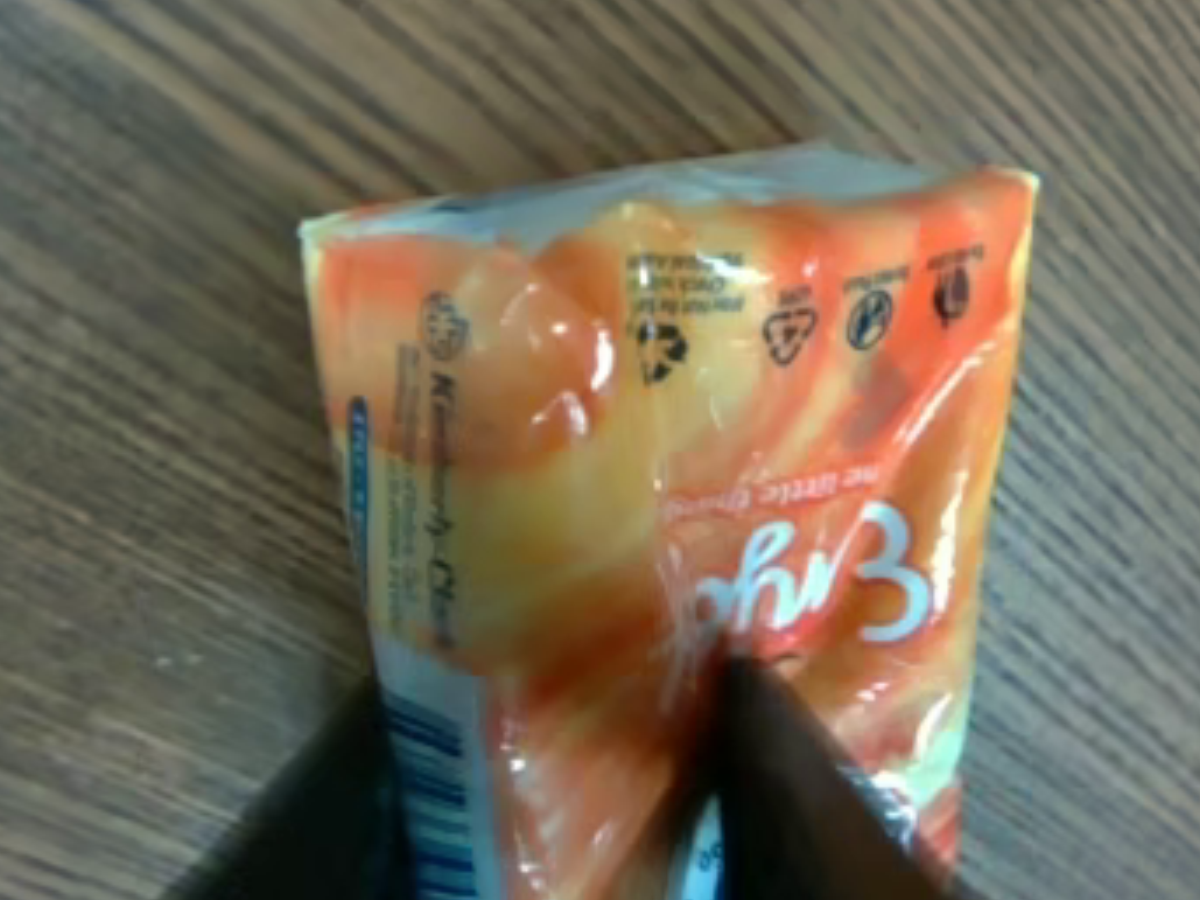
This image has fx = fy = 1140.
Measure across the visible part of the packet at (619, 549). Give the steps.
Actual size ≈ 4.9 cm
Endpoints: (360, 587), (987, 497)
Size in the image = √((987 - 360)² + (587 - 497)²) = 633 px
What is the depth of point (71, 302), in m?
0.088
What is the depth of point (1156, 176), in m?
0.119
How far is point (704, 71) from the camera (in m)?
0.100
